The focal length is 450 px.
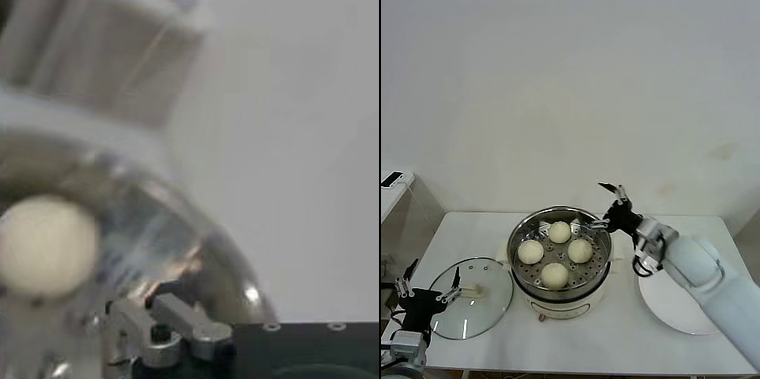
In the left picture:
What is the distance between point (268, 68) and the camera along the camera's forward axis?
71.0cm

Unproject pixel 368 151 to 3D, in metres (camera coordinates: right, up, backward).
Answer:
(0.224, 0.048, -0.534)

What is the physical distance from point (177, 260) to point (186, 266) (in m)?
0.010

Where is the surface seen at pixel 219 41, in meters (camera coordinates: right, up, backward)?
(0.057, 0.272, -0.828)

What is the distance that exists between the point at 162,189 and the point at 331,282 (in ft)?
0.871

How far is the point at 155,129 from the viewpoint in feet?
3.034

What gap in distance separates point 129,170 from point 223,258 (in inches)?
4.35

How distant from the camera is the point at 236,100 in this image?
0.757 m

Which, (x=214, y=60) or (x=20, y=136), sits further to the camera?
(x=214, y=60)

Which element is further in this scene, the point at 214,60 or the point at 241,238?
the point at 214,60

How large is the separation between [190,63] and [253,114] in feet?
0.762

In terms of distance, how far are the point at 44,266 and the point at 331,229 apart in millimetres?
353

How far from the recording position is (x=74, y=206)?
39.6cm

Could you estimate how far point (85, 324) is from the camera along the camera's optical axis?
1.208 feet

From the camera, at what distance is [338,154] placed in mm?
569

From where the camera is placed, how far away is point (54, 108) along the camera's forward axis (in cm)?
82.3

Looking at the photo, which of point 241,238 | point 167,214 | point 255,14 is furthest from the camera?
point 255,14

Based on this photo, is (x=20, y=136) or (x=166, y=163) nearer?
(x=20, y=136)

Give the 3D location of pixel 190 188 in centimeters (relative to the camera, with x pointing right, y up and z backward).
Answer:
(0.6, 0.3, -79.7)

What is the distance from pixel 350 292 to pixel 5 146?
0.393 meters

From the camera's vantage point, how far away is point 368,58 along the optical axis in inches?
22.11

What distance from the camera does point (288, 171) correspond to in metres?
0.633

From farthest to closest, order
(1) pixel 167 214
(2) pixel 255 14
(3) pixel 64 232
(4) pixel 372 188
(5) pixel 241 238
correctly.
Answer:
1. (2) pixel 255 14
2. (5) pixel 241 238
3. (4) pixel 372 188
4. (1) pixel 167 214
5. (3) pixel 64 232
